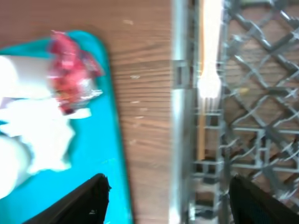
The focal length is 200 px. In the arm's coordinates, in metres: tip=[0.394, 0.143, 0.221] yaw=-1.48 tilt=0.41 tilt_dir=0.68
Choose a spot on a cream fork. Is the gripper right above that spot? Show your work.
Cream fork: at (208, 87)
Spot straight below the gripper: (202, 123)
Error right in the picture ~ 0.009 m
Error up in the picture ~ 0.050 m
Picture right, in the arm's axes = (cos(yaw), sin(yaw)) = (cos(-1.48), sin(-1.48)) = (0.091, -0.996)
Picture up, in the arm's axes = (-sin(yaw), cos(yaw)) = (0.996, 0.091)
Move = error right * picture right + error up * picture up = 0.009 * (0.091, -0.996) + 0.050 * (0.996, 0.091) = (0.051, -0.004) m
Goal = tip + move = (0.394, 0.143) + (0.051, -0.004) = (0.445, 0.139) m
Distance to move = sqrt(0.051**2 + (-0.004)**2) = 0.051 m
Lined up (within 0.02 m)? 0.051 >= 0.02, so no
